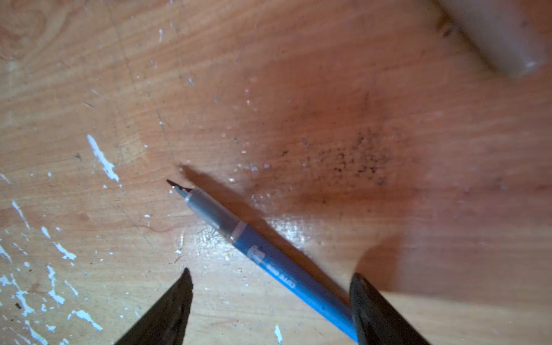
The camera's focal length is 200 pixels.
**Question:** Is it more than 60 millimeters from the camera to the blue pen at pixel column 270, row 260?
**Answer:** Yes

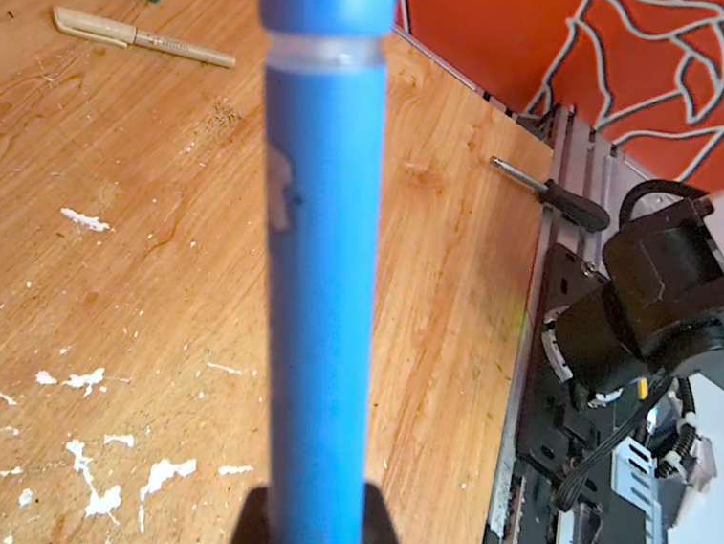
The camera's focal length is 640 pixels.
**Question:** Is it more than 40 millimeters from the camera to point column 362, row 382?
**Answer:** Yes

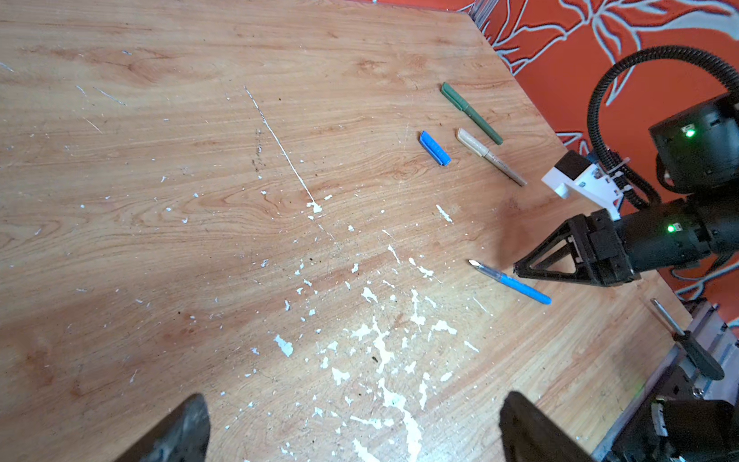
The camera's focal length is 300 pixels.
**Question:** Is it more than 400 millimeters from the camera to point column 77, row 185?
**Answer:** No

